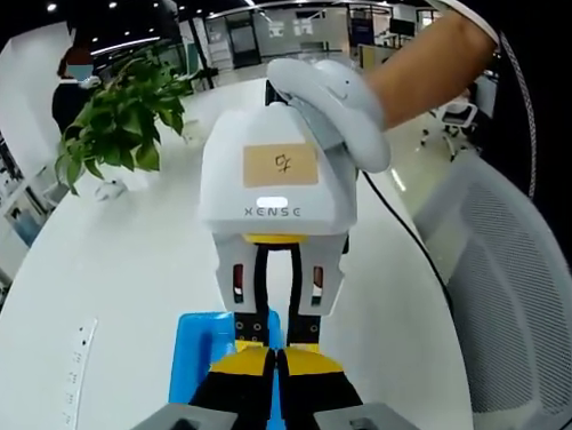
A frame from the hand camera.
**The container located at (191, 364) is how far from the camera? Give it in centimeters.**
23.3 cm.

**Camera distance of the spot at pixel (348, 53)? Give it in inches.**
191.6 in.

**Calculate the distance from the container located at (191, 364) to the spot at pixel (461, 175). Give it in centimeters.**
46.2 cm.

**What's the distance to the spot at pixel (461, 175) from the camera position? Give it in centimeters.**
30.0 cm.

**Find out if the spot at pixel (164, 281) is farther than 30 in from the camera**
No.

